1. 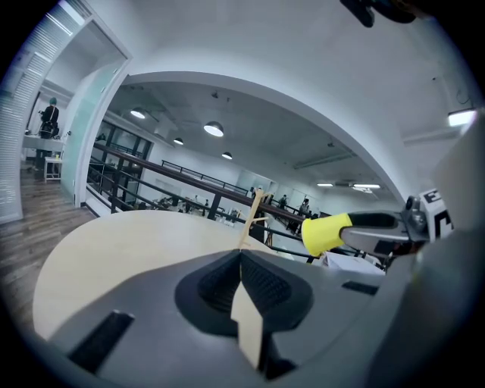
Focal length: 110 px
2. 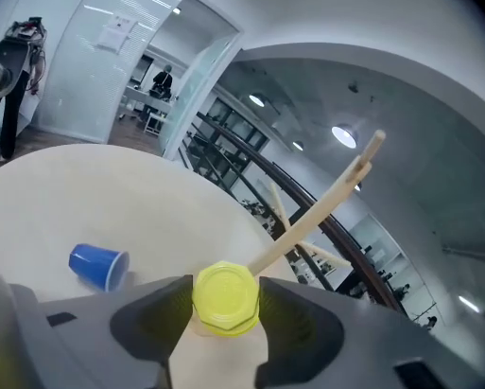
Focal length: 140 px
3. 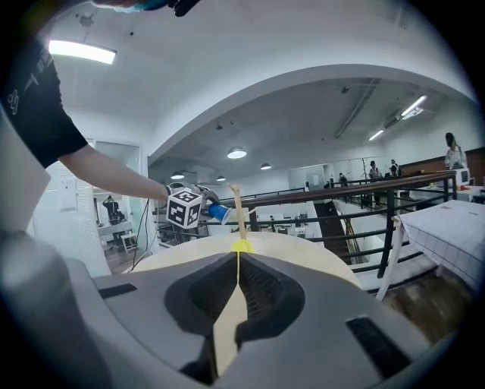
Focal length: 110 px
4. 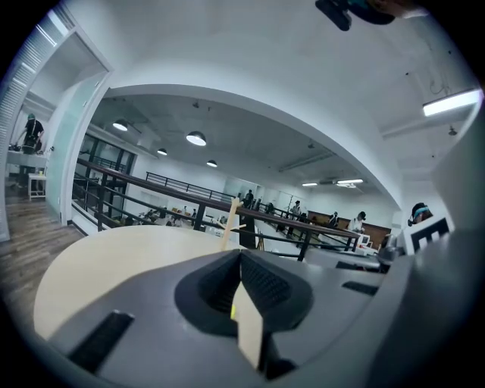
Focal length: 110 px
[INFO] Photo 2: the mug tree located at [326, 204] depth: 0.150 metres
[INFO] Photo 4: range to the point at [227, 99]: 1.046 metres
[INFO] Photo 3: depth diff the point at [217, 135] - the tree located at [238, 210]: 3.132 metres
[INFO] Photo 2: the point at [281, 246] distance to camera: 0.175 metres
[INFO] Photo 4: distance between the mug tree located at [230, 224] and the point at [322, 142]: 1.615 metres
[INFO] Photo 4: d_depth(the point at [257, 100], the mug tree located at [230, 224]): 0.548 metres
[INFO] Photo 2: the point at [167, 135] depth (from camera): 2.123 metres
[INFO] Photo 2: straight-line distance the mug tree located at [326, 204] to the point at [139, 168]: 0.547 metres
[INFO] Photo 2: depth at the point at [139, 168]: 0.432 metres
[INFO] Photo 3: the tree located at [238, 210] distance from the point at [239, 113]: 3.203 metres
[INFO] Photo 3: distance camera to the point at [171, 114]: 1.507 metres
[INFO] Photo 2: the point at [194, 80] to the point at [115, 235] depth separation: 1.646 metres
